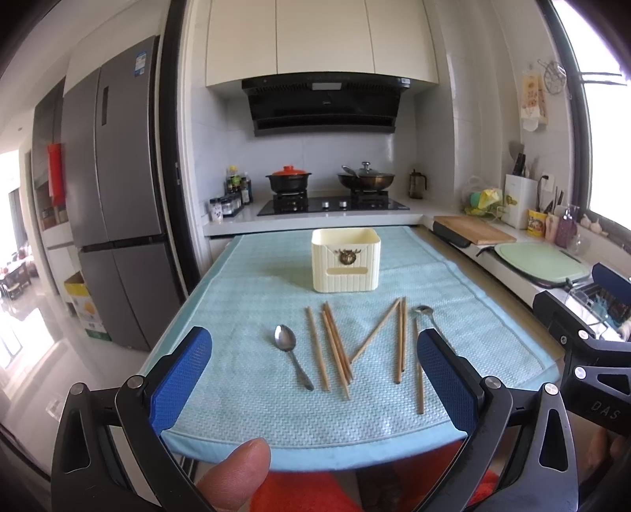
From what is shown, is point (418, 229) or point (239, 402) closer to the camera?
point (239, 402)

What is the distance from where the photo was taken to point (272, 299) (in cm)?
58.4

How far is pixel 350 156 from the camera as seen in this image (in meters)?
1.496

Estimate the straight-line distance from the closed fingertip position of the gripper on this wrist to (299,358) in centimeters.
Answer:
30.1

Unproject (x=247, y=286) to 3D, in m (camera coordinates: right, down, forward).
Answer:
(-0.180, 0.069, 0.644)

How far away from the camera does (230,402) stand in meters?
0.307

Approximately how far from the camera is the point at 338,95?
1.166 meters

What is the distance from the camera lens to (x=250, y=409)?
0.299m

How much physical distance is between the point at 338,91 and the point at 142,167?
1112 millimetres

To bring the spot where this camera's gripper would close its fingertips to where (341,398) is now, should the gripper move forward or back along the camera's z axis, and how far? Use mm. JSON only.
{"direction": "forward", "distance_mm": 184}

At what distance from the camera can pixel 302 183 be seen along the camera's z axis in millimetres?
1266

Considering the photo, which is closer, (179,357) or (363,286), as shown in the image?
(179,357)

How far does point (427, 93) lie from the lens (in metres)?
1.120

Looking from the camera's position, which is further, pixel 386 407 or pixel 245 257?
pixel 245 257

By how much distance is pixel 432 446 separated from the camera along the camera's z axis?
0.741ft

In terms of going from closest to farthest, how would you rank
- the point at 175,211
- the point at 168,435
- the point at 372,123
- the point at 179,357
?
the point at 179,357
the point at 168,435
the point at 175,211
the point at 372,123

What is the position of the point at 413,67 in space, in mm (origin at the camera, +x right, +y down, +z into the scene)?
(545, -1058, 928)

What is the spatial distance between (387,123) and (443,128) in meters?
0.383

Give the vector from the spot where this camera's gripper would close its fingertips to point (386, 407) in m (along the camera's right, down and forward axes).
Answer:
(0.103, 0.171, 0.157)

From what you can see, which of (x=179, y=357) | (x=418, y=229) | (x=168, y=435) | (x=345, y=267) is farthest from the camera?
(x=418, y=229)

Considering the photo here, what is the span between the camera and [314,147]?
57.76 inches

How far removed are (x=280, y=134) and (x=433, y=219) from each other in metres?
1.078

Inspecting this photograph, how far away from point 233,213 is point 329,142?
78.3cm

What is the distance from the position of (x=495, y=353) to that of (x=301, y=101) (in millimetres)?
1443

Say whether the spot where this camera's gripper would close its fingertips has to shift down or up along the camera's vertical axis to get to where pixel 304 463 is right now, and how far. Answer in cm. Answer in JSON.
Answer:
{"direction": "down", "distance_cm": 22.3}

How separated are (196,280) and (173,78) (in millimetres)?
966

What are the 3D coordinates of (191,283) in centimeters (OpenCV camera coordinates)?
(-60.3, 11.0, 109.7)
